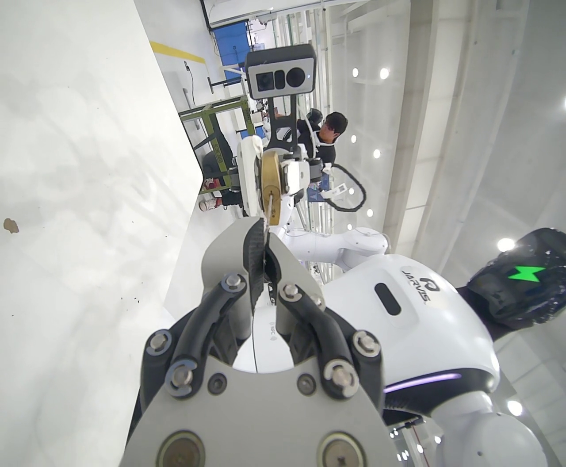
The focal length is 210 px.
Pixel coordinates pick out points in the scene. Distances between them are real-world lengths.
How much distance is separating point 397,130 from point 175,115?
457.6 centimetres

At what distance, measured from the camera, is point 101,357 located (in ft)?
0.755

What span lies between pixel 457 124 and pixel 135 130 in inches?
166.65

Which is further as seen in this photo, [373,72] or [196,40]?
[373,72]

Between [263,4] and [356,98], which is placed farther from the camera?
[356,98]

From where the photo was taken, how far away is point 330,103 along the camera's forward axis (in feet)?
16.726

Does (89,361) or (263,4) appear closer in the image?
(89,361)

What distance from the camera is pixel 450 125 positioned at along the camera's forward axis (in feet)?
9.975

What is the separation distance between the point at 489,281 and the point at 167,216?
70.0 cm

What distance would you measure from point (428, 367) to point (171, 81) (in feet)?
9.607

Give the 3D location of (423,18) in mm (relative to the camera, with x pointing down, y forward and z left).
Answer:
(-3230, 2777, -2330)

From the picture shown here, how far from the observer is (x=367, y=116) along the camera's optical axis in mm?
4623

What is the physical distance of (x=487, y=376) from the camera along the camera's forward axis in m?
0.296

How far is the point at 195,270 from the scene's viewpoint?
195.1cm

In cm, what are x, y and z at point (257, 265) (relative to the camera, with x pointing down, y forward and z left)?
(1.6, 11.3, 0.6)

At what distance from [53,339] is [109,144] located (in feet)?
0.913

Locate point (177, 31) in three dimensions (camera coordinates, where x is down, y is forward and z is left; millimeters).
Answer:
(-2773, 2667, 1212)

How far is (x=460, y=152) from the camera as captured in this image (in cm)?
296.7

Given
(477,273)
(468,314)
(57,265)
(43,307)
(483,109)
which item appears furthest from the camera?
(483,109)

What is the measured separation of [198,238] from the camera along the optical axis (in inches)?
84.73

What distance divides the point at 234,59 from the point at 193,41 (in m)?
1.948

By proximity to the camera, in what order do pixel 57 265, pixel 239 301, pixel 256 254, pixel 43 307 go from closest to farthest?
pixel 239 301
pixel 256 254
pixel 43 307
pixel 57 265

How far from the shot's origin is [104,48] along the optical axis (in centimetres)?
32.7
